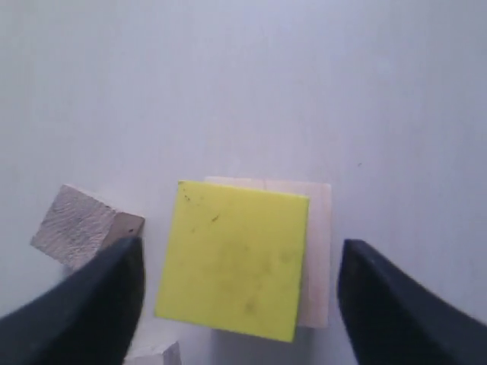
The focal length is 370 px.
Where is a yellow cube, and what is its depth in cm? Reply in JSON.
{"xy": [236, 251], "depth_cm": 15.8}
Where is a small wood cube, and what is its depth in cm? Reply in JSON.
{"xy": [80, 224], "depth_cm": 26.3}
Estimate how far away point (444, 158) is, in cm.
29.5
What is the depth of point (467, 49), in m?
0.313
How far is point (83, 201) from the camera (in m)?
0.266
